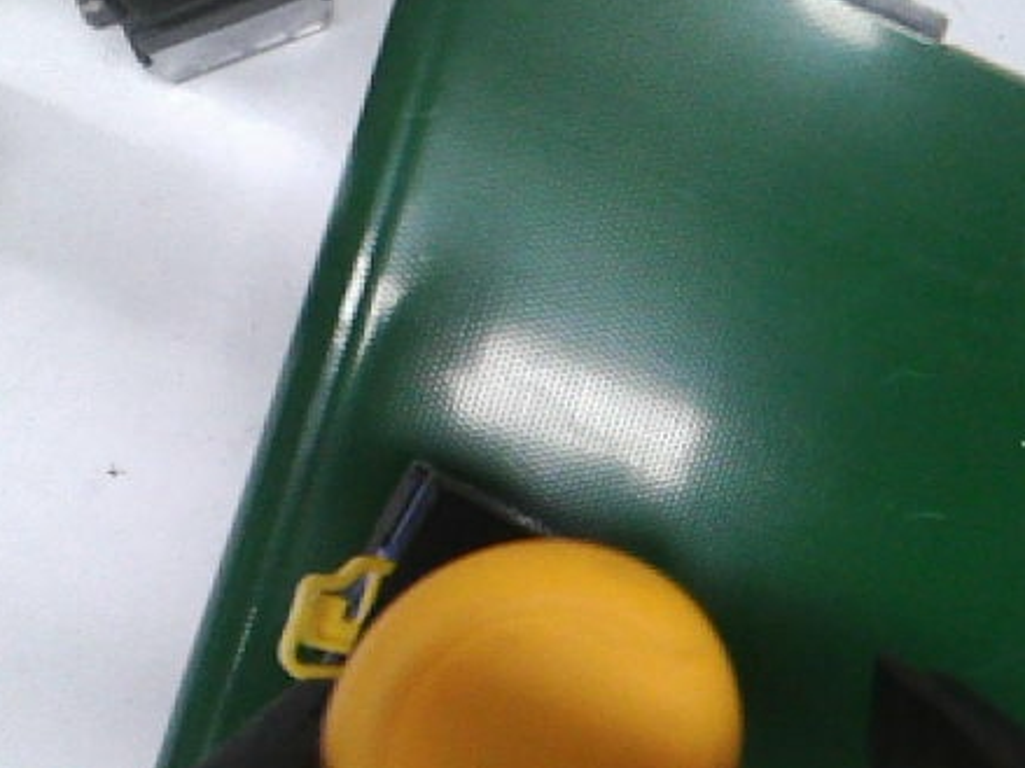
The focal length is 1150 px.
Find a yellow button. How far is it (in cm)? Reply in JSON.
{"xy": [533, 738], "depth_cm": 10.4}
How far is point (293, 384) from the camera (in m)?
0.173
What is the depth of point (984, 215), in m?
0.185
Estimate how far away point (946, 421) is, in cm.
18.9
